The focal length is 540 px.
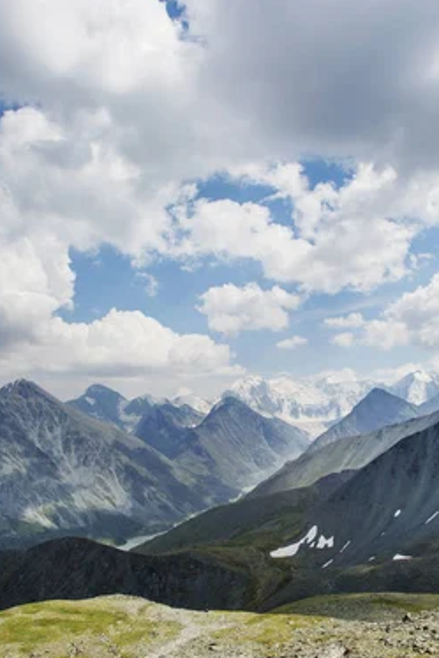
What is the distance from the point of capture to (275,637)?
5691 cm

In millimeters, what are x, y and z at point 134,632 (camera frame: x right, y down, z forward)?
(-11331, 41761, 72893)

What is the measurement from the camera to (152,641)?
65.7 meters

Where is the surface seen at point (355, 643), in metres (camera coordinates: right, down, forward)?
(10.48, 24.31, 40.24)

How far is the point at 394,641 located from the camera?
38675mm

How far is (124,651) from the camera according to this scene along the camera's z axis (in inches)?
2350

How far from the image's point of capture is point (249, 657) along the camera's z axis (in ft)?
147

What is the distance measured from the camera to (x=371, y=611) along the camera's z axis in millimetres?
74147

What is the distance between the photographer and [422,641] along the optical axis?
3649cm

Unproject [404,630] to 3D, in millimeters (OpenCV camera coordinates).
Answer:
(15300, 25084, 43028)

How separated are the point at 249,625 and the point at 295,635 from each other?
19.7 m

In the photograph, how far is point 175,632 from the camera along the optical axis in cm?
7220

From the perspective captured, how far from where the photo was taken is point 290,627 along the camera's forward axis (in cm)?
6487
